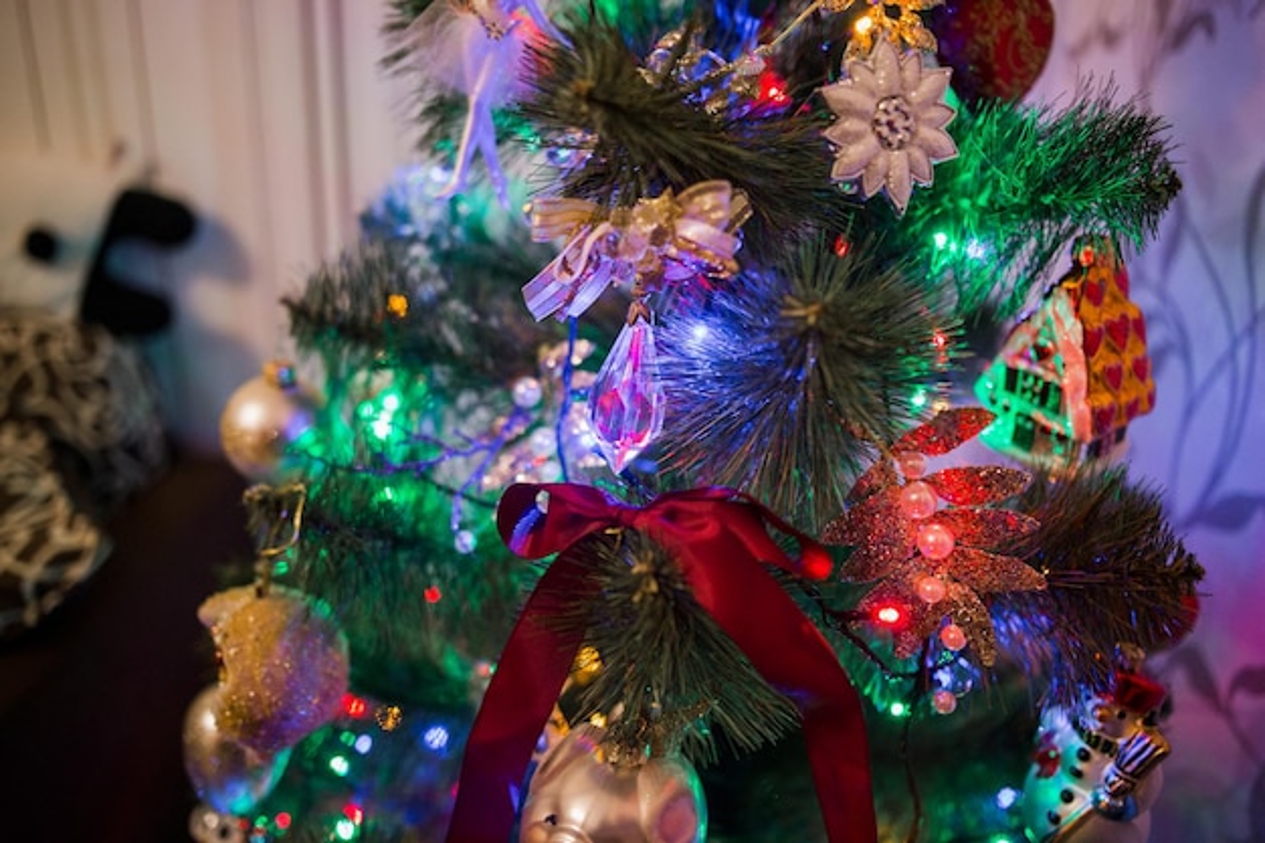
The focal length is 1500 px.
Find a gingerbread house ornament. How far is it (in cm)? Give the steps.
Location: (1072, 366)
Edge pixels: (1033, 461), (1118, 253)
Apparent span = sqrt((1118 - 1033)^2 + (461 - 253)^2) = 225 px
Physical span: about 11.3 cm
Distance from the camera = focal length * physical span / apparent span = 1500 * 11.3 / 225 = 75.3 cm
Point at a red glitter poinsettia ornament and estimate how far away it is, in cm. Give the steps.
Location: (934, 538)
Edge pixels: (932, 419), (944, 645)
Apparent span = sqrt((944 - 932)^2 + (645 - 419)^2) = 226 px
Physical span: about 10.0 cm
Distance from the camera = focal length * physical span / apparent span = 1500 * 10.0 / 226 = 66.4 cm
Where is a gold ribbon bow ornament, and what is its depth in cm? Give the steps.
Location: (633, 243)
Edge pixels: (524, 286), (750, 215)
Apparent span = sqrt((750 - 524)^2 + (286 - 215)^2) = 237 px
Physical span: about 9.6 cm
Distance from the camera = focal length * physical span / apparent span = 1500 * 9.6 / 237 = 60.8 cm
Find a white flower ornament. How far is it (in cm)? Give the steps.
Location: (890, 122)
Edge pixels: (892, 45), (896, 209)
Apparent span = sqrt((896 - 892)^2 + (209 - 45)^2) = 164 px
Physical span: about 6.9 cm
Distance from the camera = focal length * physical span / apparent span = 1500 * 6.9 / 164 = 63.1 cm
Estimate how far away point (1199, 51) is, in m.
0.943
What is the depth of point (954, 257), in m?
0.749
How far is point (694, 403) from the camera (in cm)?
64.0
